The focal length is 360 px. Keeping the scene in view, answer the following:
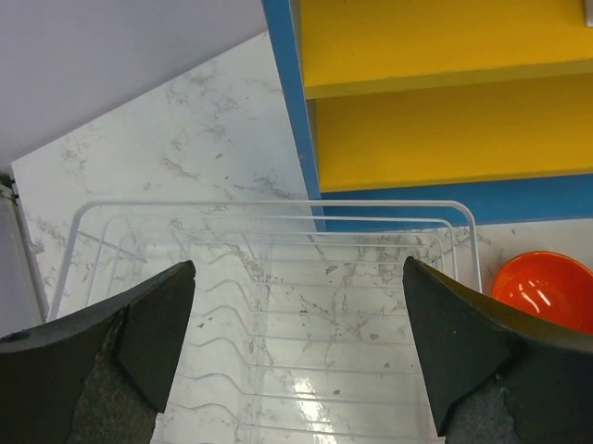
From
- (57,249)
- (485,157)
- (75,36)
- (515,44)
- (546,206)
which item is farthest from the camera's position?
(57,249)

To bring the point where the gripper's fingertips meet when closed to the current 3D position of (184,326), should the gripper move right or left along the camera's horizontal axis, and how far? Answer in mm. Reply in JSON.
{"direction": "left", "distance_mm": 43}

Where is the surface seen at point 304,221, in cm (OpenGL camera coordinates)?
(0.3, 0.2, -47.0)

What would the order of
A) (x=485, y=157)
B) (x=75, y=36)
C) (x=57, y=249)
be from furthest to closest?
(x=57, y=249) → (x=75, y=36) → (x=485, y=157)

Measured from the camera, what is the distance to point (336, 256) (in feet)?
1.474

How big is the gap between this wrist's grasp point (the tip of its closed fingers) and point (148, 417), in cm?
7.3

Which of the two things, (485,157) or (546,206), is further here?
(546,206)

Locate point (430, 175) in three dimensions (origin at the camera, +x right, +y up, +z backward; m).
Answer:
(0.113, 0.042, -0.319)

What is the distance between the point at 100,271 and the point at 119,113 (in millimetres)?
252

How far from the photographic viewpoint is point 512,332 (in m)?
0.074

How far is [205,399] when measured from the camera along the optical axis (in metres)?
0.412

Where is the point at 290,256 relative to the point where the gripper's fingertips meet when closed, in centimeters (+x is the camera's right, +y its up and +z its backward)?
(-1.3, -2.3, -30.7)

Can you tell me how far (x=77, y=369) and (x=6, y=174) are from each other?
0.659 meters

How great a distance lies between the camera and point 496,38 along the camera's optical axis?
19.7 cm

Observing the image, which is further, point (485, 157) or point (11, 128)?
point (11, 128)

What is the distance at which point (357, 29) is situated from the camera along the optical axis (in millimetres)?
212

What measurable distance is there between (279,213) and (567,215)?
34.8 cm

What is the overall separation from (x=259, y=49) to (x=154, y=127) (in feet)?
0.676

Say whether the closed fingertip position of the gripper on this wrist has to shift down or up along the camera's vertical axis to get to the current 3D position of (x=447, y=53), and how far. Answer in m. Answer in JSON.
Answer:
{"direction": "up", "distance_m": 0.112}

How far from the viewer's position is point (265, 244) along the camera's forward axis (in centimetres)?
46.5

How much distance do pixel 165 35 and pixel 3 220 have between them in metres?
0.373

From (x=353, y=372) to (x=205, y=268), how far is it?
21.9 cm

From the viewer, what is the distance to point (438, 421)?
0.363 ft

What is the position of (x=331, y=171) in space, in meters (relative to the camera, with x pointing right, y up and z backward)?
(0.027, 0.047, -0.331)

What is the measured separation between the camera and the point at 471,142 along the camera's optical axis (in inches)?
12.70

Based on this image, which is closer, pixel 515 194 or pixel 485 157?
pixel 485 157

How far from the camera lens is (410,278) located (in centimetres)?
13.8
